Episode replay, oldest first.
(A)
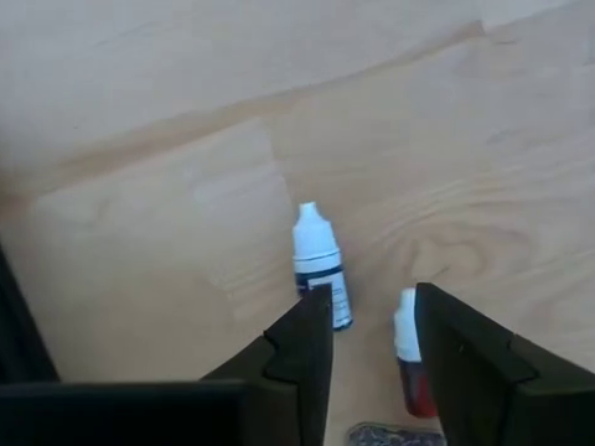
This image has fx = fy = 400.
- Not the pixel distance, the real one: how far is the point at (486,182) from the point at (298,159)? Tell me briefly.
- 76 millimeters
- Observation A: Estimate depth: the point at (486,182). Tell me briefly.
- Around 154 millimeters.
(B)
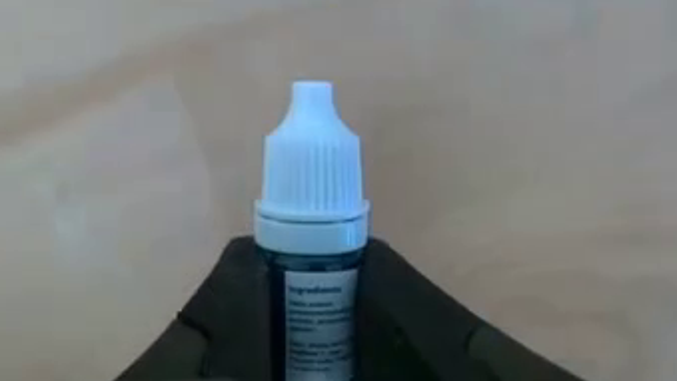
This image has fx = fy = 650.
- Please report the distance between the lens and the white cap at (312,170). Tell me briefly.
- About 95 millimeters from the camera.
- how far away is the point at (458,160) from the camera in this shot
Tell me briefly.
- Maybe 132 millimeters.
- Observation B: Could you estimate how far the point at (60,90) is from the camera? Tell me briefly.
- Looks like 136 millimeters.
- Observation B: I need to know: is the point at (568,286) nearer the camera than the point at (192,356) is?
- No.
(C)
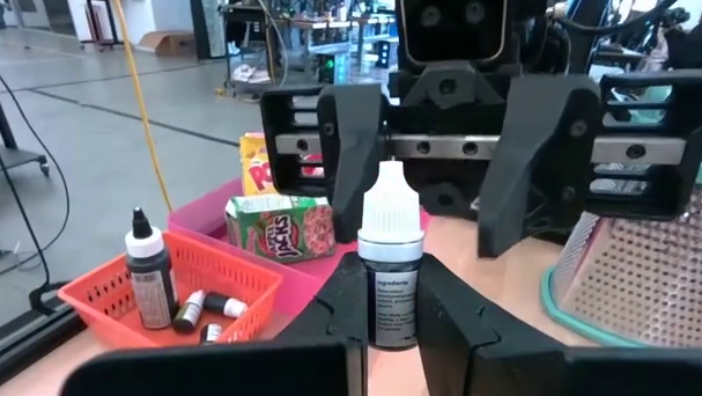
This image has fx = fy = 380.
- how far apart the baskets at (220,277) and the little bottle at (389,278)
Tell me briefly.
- Close to 324 millimeters.
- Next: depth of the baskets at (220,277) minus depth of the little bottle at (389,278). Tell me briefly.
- 286 millimeters.
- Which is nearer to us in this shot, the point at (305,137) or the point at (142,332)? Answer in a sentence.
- That would be the point at (305,137).
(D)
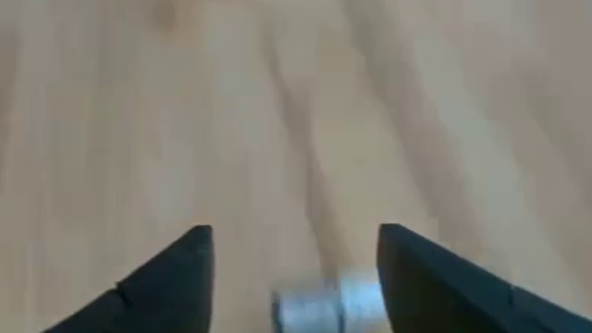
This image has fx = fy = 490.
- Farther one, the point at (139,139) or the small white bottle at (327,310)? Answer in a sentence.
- I think the point at (139,139).
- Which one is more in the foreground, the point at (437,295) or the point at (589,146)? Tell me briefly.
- The point at (437,295), it seems.
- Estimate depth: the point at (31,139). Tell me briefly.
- Looks like 234 millimeters.
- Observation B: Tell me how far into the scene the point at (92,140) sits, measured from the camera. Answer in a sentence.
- Its depth is about 137 millimeters.
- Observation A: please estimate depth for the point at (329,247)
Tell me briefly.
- Roughly 155 millimeters.
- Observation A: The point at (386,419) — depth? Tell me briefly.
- Depth: 170 millimeters.
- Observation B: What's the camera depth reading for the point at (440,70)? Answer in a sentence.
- I'd estimate 131 millimeters.
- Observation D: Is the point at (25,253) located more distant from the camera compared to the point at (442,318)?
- Yes.
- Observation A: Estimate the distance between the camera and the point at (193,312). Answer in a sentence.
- It's roughly 176 millimeters from the lens.
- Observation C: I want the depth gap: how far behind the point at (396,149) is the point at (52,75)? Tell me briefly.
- 4160 millimeters.
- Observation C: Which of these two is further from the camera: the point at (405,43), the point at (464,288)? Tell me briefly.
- The point at (405,43).
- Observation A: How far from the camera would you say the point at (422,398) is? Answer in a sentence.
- It's roughly 156 millimeters from the lens.
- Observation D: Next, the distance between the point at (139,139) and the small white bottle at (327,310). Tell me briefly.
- Around 122 millimeters, point to point.
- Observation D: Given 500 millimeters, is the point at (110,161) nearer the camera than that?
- Yes.
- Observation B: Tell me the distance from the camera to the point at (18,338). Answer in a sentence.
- The depth is 142 millimeters.
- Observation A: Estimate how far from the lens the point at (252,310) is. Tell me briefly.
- Approximately 172 millimeters.
